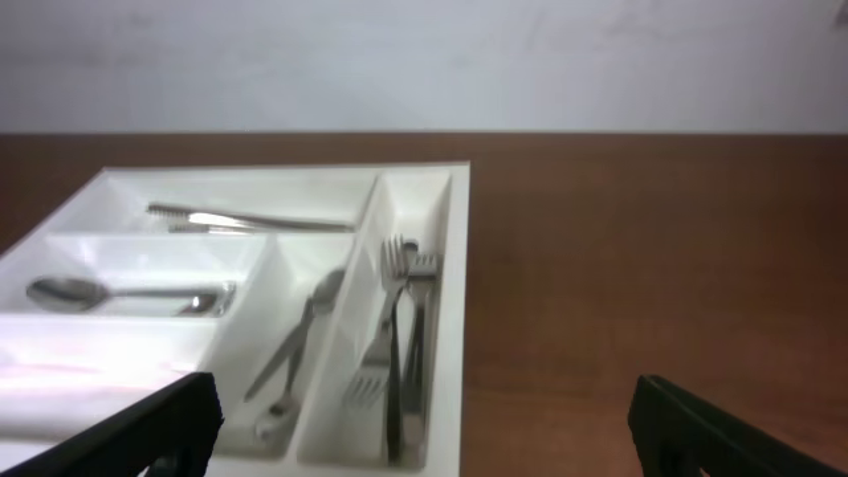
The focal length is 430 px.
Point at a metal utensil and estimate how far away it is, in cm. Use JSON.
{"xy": [60, 293], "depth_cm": 40.6}
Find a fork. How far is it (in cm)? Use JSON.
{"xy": [366, 386], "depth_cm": 30.8}
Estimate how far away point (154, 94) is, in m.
0.681
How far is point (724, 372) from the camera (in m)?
0.302
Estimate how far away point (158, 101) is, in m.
0.689
